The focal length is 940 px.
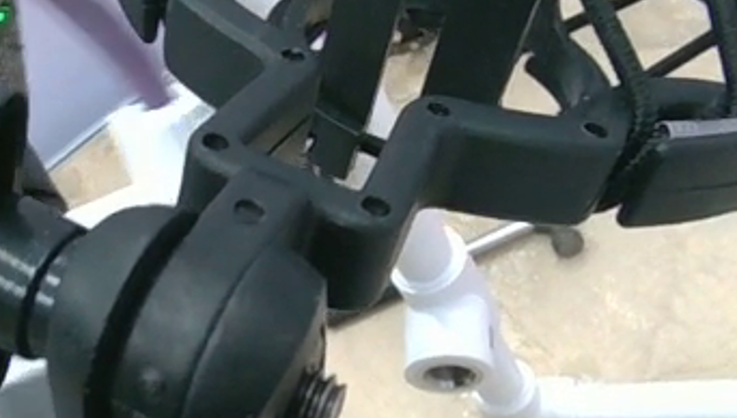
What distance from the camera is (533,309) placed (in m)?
0.579

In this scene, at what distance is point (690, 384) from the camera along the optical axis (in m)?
0.494

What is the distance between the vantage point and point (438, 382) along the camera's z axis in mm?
410

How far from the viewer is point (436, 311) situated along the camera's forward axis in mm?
402

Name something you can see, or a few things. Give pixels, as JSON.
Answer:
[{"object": "shock mount", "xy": [498, 26]}]

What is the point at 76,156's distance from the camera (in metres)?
0.821
